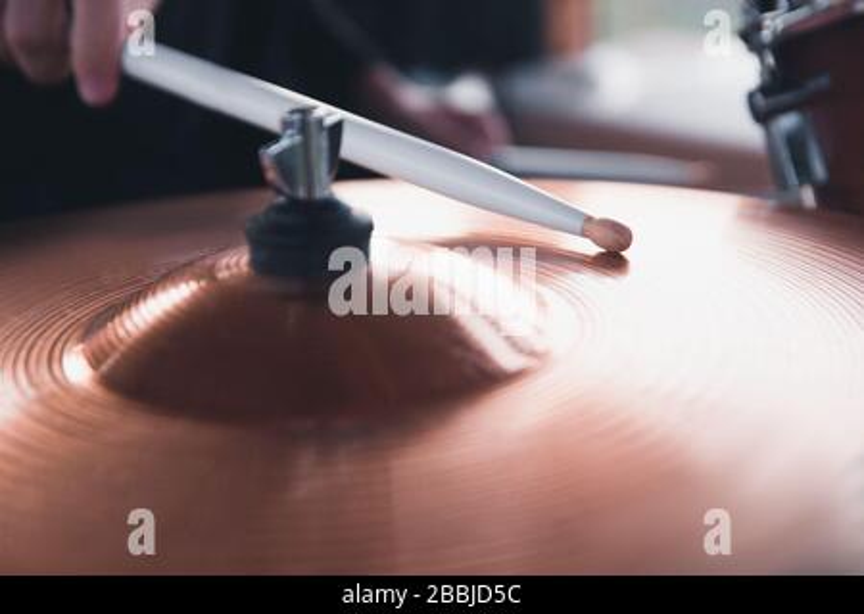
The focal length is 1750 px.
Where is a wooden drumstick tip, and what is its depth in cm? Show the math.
Position in the image: (607, 235)
Edges: (584, 225), (632, 242)
Size in the image = √((632 − 584)² + (242 − 225)²) = 51 px
Actual size ≈ 1.5 cm
Distance from the camera = focal length × actual size / size in the image = 1750 × 1.5 / 51 = 51.5 cm
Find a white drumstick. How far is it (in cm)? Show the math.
Position in the image: (373, 144)
Edges: (127, 52), (630, 240)
Size in the image = √((630 − 127)² + (240 − 52)²) = 537 px
Actual size ≈ 15.2 cm
Distance from the camera = focal length × actual size / size in the image = 1750 × 15.2 / 537 = 49.5 cm
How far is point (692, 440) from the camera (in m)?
0.400
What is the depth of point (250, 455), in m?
0.399
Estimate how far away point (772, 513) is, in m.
0.375
